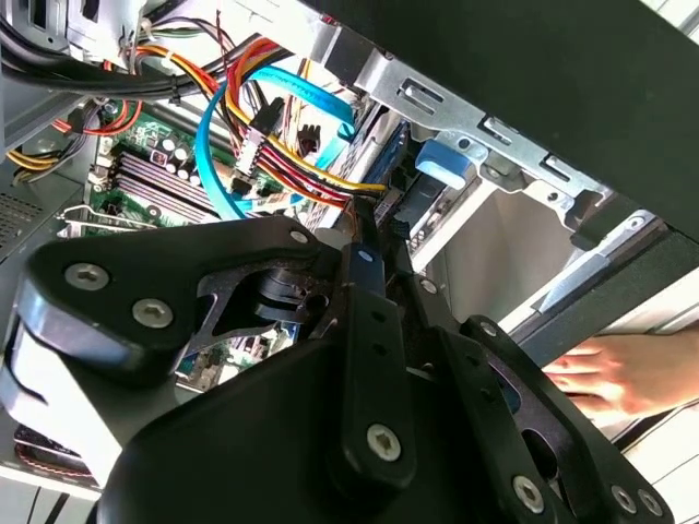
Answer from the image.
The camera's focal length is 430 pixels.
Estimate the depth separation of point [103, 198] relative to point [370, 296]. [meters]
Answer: 0.248
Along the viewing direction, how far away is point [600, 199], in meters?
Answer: 0.132
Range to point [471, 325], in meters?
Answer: 0.119
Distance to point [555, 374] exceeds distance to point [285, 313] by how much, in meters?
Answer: 0.299
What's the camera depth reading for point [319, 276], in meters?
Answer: 0.112
